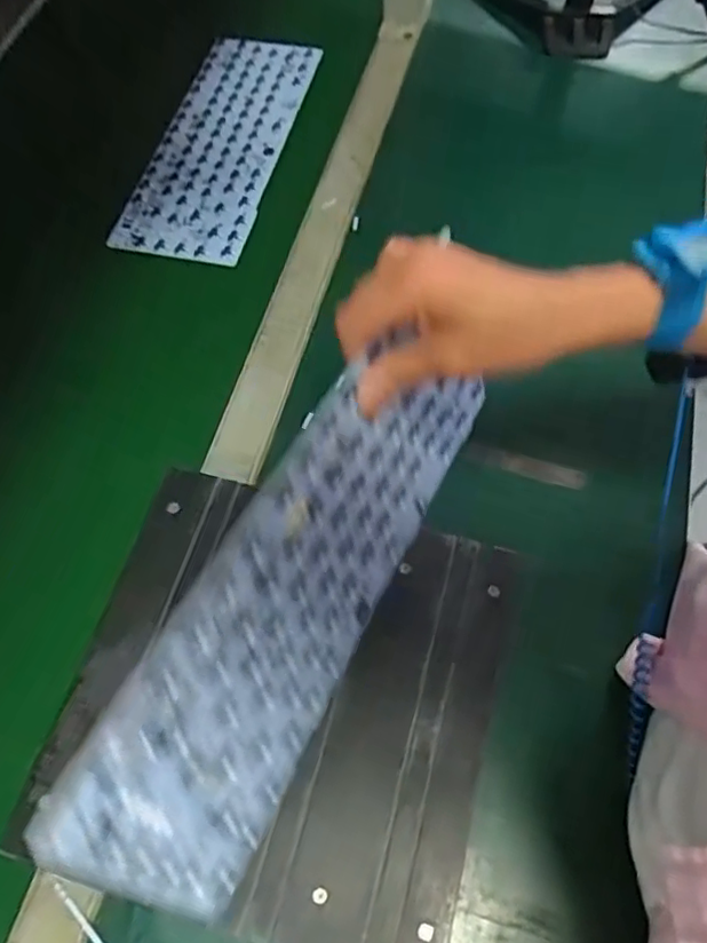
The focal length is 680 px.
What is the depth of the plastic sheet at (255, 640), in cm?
31.0
